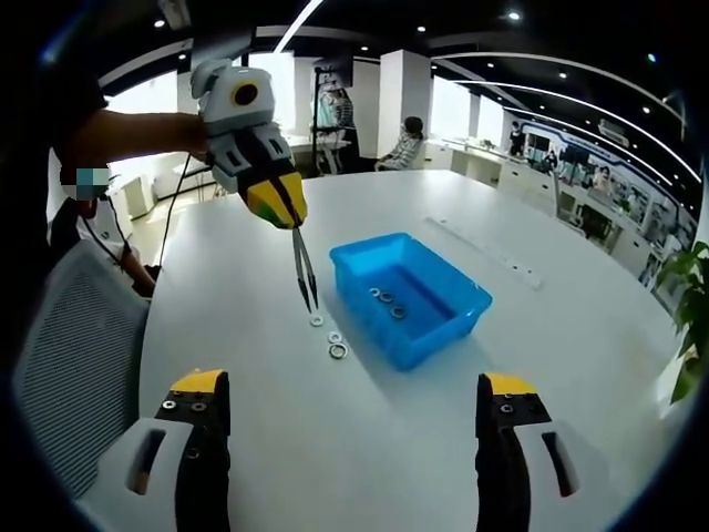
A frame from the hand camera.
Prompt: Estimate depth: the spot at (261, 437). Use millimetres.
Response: That's 146 millimetres.

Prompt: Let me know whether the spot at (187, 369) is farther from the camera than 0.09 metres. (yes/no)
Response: Yes

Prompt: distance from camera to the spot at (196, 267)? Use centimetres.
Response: Around 33.5 centimetres.

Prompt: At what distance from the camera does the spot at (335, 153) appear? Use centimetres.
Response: Close to 219.5 centimetres.

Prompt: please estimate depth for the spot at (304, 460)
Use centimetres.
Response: Maybe 13.4 centimetres.

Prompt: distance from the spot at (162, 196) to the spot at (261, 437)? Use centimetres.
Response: Roughly 469.9 centimetres.

